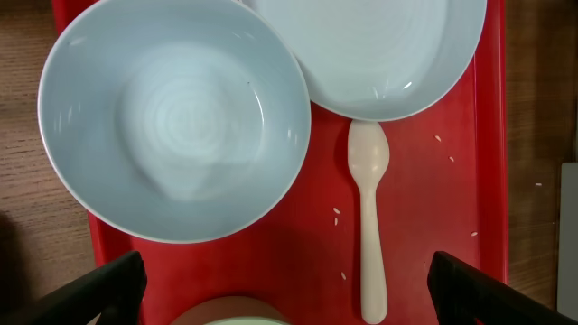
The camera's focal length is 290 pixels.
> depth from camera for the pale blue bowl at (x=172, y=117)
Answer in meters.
0.176 m
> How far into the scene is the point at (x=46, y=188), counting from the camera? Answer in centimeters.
16.3 cm
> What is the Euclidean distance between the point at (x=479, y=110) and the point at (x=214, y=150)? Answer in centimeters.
21.8 cm
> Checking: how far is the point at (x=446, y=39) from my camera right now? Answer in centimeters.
22.2 cm
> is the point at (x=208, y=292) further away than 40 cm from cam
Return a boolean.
false
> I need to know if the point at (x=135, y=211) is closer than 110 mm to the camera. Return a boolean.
false
